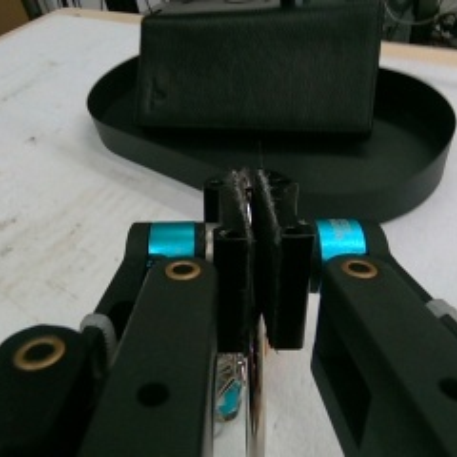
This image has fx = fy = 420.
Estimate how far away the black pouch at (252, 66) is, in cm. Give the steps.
True span ≈ 18.3 cm
Edge pixels: (139, 66), (377, 66)
Apparent span = 377 − 139 = 238 px
Depth = focal length × true span ÷ apparent span = 420 × 18.3 ÷ 238 = 32.3 cm
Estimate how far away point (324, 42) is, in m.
0.287
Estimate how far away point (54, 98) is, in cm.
43.8
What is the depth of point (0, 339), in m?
0.228
